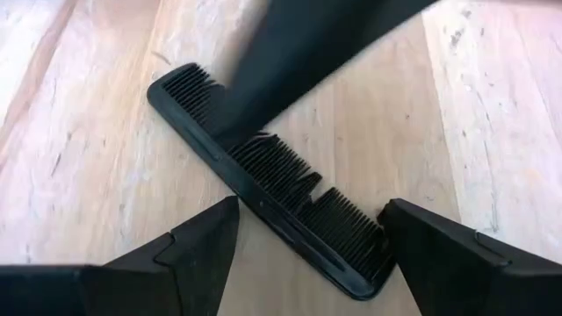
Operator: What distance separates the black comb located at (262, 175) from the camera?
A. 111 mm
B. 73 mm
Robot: A
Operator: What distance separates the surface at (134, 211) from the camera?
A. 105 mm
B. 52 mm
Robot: A
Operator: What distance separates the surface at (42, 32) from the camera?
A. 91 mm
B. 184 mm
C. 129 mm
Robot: C
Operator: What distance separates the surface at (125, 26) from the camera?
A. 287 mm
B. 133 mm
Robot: B
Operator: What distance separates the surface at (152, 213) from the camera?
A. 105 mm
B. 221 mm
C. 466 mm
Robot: A
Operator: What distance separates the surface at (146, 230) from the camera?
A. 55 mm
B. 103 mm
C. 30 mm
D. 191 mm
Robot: B
